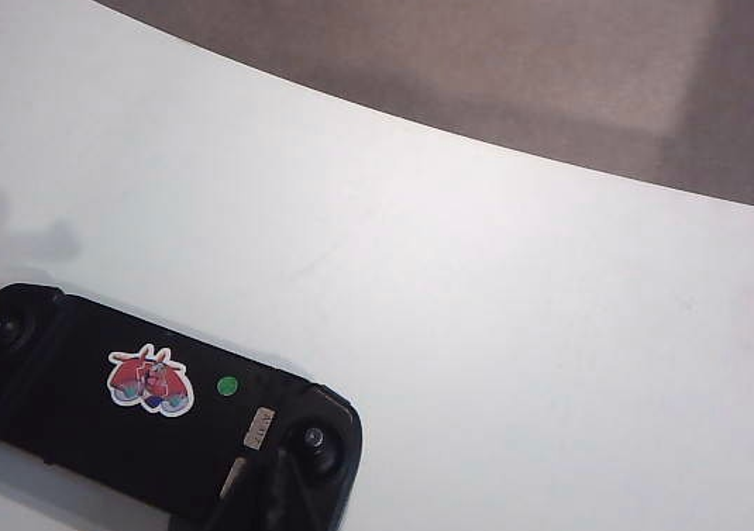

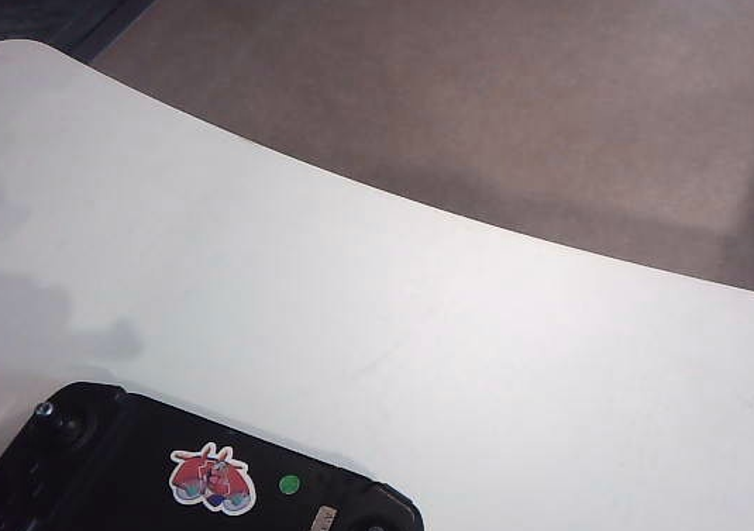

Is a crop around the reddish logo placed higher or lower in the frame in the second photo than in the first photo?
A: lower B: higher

A: lower

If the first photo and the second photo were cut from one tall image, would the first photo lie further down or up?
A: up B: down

B: down

